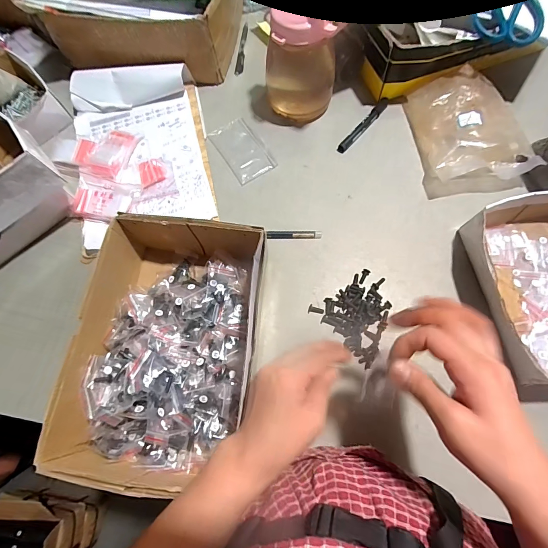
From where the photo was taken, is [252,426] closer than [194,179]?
Yes

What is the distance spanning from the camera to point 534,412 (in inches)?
15.74

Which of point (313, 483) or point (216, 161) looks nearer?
point (313, 483)

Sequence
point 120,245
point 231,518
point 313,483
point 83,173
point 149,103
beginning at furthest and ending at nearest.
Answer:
point 149,103
point 83,173
point 120,245
point 313,483
point 231,518

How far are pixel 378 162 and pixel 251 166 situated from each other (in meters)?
0.216

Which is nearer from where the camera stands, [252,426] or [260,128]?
[252,426]

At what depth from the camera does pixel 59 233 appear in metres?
0.522

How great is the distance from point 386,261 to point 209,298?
271 mm

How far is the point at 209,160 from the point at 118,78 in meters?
0.229

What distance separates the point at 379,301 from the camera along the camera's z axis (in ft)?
1.514

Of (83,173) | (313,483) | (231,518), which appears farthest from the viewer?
(83,173)

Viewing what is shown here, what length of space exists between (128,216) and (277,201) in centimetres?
22.9

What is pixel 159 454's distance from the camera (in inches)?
15.51

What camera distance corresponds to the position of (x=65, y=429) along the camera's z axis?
36.1cm

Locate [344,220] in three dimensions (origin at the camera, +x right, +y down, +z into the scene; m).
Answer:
(0.113, -0.086, 0.511)

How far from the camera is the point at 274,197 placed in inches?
20.82

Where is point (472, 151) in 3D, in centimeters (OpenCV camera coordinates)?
(31.4, -19.4, 50.6)

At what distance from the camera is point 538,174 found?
0.496 metres

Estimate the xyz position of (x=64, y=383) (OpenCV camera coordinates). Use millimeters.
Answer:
(-234, 122, 357)

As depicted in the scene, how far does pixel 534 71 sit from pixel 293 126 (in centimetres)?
47.1

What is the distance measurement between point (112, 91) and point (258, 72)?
273mm

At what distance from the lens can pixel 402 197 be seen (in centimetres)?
52.1

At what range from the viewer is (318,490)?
293 millimetres
